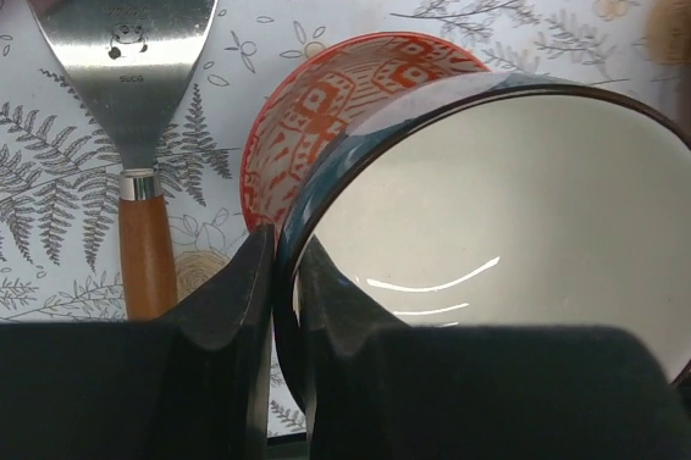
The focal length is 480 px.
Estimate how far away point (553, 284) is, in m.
0.156
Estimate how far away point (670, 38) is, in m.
0.251
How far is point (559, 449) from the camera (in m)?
0.029
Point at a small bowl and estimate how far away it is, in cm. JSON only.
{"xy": [369, 68], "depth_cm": 21.1}
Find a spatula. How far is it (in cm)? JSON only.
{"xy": [122, 10], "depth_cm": 20.8}
